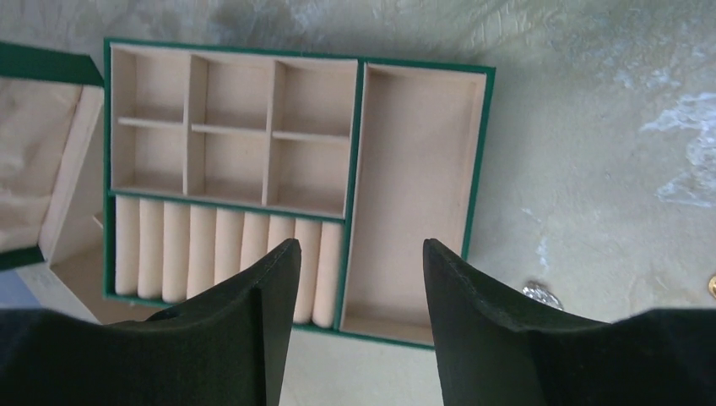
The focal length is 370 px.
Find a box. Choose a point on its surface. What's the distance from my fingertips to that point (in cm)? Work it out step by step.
Where the fingertips would meet: pixel (360, 246), depth: about 15.0 cm
Box: pixel (274, 145), depth: about 20.2 cm
Forward = object depth - fingertip depth = 20.2 - 15.0 = 5.2 cm
Right of the fingertips: about -4.8 cm
Down from the fingertips: about -5.0 cm
Distance = sqrt(forward^2 + right^2 + down^2) = sqrt(5.2^2 + (-4.8)^2 + (-5.0)^2) = 8.7 cm
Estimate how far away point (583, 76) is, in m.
0.186
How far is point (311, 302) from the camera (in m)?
0.213
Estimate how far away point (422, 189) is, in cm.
20.4
